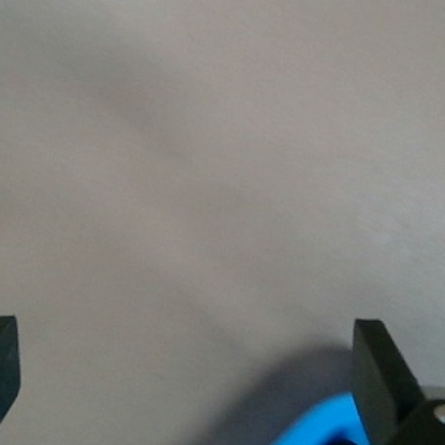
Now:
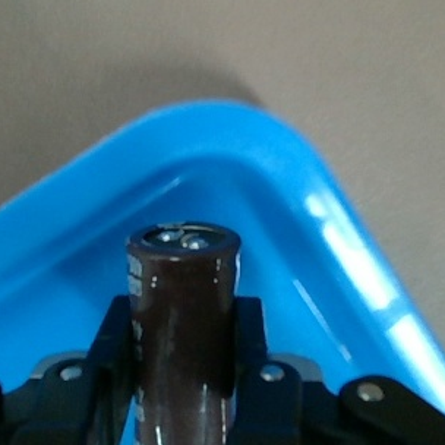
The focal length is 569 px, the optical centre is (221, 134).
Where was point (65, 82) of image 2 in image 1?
[252, 372]
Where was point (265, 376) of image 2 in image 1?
on the gripper
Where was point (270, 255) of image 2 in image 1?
hidden
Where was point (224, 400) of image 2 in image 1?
out of view
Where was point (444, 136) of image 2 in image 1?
out of view
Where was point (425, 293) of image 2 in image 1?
out of view
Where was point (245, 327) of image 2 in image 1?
on the gripper
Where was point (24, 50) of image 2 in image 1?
[226, 360]
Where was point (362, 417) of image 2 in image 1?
on the gripper
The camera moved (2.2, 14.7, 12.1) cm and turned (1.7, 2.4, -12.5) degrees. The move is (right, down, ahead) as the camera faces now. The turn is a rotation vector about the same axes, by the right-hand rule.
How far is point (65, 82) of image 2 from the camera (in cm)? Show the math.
Match in image 1: (252, 372)
Lens distortion: small
Corrected for the turn = (252, 372) rotated by (-1.7, -2.4, 12.5) degrees = (174, 391)
Shift in y = 391 - 82 = 309 px
Pixels from centre = 391 - 134 = 257 px
Depth = (focal length · move down - pixels from centre · move ahead) / shift = (569 · 14.7 - 257 · 12.1) / 309 = (8364.3 - 3109.7) / 309 = 5254.6 / 309 = 17.0 cm
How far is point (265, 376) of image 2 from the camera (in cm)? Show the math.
Match in image 1: it moves with the camera, so can't triangulate
Estimated depth ≈ 11.7 cm
